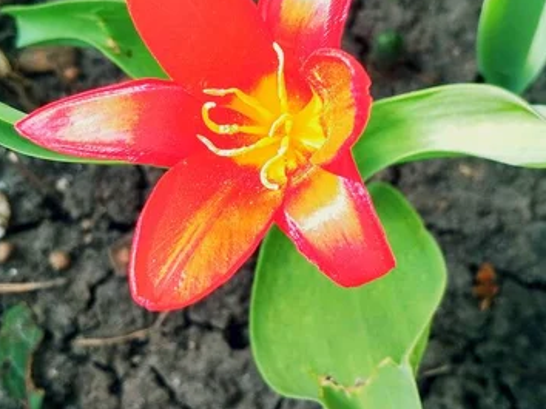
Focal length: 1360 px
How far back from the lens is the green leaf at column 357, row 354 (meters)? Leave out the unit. 0.346
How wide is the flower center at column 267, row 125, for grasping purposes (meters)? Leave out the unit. 0.029
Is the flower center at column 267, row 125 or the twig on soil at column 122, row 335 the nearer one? flower center
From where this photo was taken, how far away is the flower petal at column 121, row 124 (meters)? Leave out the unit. 0.294
